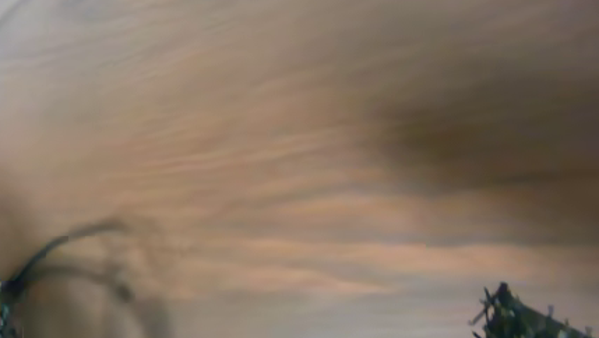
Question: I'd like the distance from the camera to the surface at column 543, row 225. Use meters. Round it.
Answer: 0.21 m.

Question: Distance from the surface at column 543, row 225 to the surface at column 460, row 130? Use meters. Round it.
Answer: 0.06 m.

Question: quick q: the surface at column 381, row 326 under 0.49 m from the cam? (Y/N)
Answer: Y.

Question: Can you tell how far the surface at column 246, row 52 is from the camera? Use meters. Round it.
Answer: 0.29 m.

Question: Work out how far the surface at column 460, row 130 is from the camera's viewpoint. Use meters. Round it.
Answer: 0.23 m.

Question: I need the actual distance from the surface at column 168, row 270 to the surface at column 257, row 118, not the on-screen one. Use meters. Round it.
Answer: 0.11 m.

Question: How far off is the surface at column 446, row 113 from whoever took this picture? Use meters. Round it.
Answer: 0.23 m.

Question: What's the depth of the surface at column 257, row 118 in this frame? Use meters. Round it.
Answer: 0.27 m.

